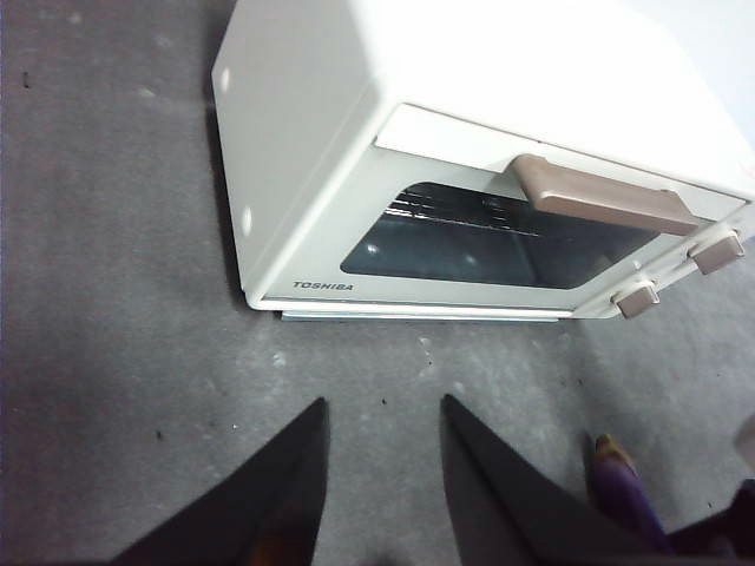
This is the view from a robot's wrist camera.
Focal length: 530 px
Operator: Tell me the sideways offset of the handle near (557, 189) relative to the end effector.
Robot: For the fingers to line up with the handle, the hand should shift 7.8 centimetres right.
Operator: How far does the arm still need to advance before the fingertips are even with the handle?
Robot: The forward distance from the fingertips along the approach axis to the handle is 14.4 centimetres.
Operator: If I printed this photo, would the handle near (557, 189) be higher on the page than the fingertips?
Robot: Yes.
